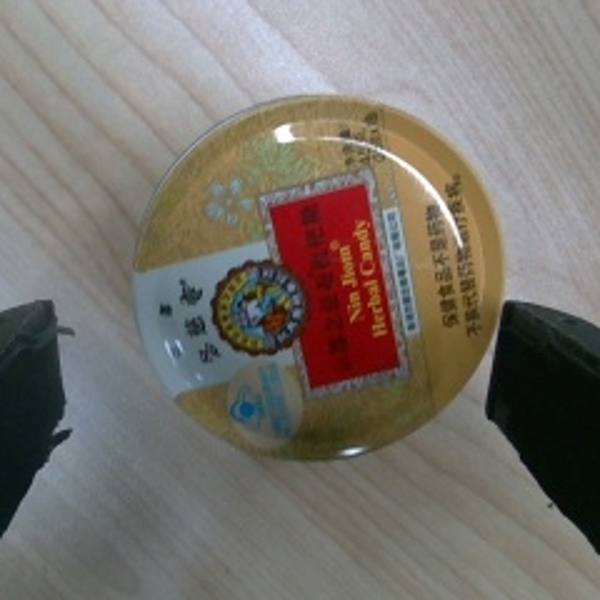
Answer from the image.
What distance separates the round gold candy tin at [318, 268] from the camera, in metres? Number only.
0.099

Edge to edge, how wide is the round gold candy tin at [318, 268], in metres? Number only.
0.067

